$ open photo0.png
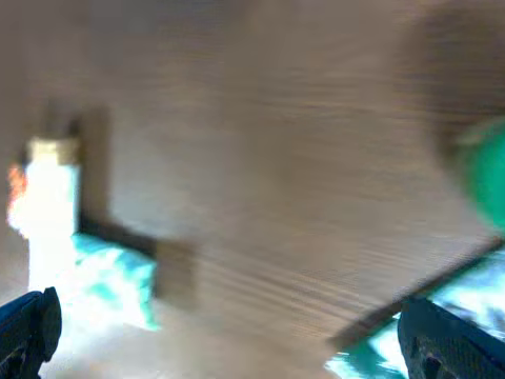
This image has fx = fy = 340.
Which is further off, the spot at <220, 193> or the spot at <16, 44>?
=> the spot at <16, 44>
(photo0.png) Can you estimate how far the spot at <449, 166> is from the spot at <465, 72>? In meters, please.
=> approx. 0.064 metres
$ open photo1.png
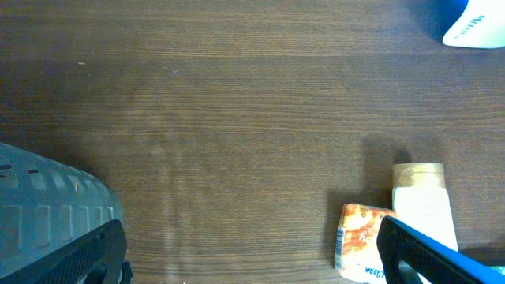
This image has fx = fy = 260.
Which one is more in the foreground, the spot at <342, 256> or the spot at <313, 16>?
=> the spot at <342, 256>
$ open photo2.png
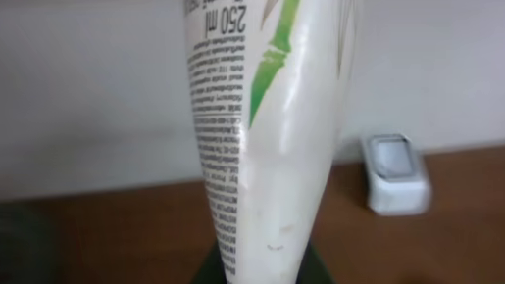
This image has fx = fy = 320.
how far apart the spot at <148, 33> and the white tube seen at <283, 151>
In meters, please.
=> approx. 0.450 metres
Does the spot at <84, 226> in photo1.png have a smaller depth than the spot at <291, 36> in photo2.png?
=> no
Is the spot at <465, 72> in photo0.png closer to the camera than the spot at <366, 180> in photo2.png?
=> yes
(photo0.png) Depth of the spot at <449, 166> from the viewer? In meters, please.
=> approx. 0.256 metres
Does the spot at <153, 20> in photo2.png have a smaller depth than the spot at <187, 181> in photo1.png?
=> no
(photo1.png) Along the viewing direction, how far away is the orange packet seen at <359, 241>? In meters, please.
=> approx. 0.265 metres
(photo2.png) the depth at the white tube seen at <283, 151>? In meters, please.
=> approx. 0.058 metres
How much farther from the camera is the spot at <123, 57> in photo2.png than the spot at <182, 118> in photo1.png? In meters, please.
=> 0.146 metres
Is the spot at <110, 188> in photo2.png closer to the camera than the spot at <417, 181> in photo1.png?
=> no
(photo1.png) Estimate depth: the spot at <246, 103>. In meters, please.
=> approx. 0.328 metres
